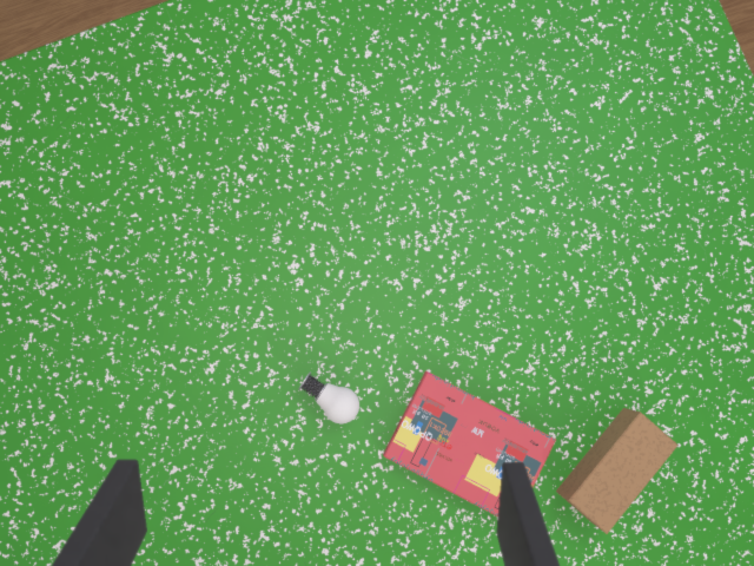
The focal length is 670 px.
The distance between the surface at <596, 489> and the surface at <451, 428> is 0.10m.
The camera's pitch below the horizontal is 85 degrees.
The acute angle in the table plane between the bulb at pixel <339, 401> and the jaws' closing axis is 33 degrees.
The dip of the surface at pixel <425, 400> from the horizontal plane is 0 degrees.
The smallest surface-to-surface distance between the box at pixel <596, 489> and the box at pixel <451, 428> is 0.02m.
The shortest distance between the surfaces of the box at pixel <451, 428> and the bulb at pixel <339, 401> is 0.03m.
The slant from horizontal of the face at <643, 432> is 0 degrees.
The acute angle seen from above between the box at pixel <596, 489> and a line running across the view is 49 degrees.
